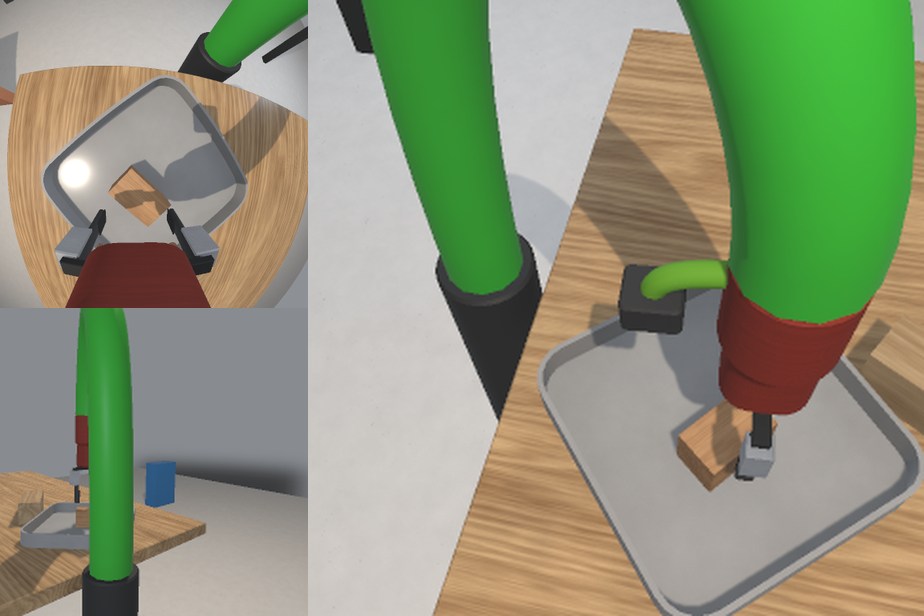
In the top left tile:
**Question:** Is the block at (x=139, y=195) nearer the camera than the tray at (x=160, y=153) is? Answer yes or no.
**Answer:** yes

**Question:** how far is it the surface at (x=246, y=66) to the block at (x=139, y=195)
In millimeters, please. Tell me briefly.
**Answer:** As the crow flies, the surface at (x=246, y=66) to the block at (x=139, y=195) is 1675 mm.

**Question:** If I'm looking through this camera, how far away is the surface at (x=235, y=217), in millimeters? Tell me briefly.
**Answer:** From the viewpoint of this photo, the surface at (x=235, y=217) is 233 mm away.

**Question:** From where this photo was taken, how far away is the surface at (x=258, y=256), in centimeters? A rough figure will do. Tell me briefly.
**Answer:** The estimated depth of the surface at (x=258, y=256) from the camera is 26 cm.

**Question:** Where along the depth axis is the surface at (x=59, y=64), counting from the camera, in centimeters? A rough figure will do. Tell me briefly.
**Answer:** The distance from the camera to the surface at (x=59, y=64) is 91 cm.

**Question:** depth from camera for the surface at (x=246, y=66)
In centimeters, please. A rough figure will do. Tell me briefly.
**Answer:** The camera is separated from the surface at (x=246, y=66) by 116 cm.

